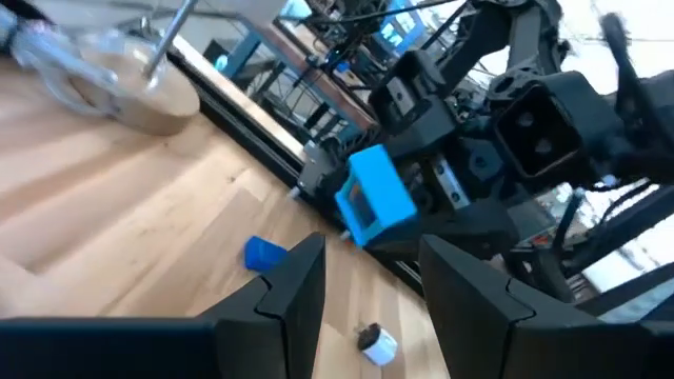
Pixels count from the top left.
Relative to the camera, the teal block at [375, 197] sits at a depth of 0.15m.
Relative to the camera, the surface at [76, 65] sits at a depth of 0.33m.
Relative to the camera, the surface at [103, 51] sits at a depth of 0.37m.
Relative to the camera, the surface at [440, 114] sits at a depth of 0.21m.
